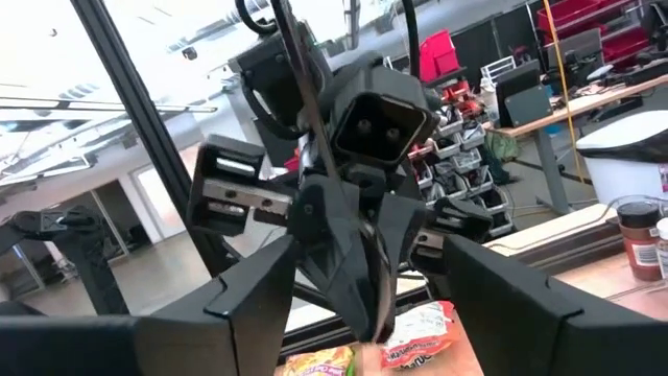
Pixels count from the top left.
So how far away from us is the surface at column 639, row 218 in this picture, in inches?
roughly 18.1 in
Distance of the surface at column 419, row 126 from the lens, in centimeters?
roughly 19.5 cm
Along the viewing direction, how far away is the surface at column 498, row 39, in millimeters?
roughly 4302 mm
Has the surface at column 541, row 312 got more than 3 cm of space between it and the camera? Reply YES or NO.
YES
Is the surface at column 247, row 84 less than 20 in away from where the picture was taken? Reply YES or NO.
YES
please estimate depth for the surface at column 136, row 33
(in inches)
roughly 139.9 in
